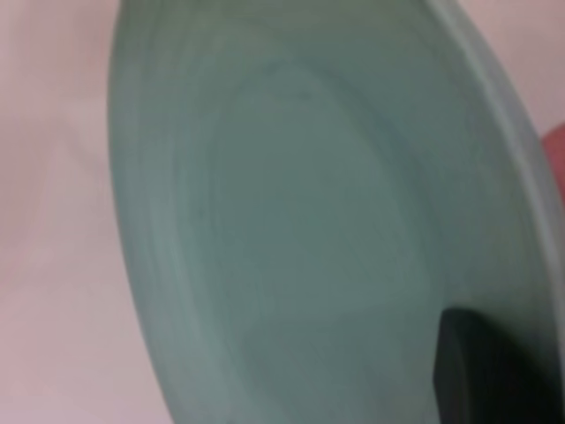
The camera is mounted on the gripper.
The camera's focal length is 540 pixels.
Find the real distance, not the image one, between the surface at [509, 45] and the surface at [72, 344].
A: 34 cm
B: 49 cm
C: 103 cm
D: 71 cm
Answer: A
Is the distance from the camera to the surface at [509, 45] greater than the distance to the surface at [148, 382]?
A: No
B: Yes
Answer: B
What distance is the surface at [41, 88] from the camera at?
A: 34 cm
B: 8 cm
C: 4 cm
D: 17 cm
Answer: A
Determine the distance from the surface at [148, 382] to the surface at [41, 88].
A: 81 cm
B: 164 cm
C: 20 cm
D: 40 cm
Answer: C
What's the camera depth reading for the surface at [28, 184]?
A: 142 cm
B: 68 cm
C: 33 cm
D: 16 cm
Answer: C
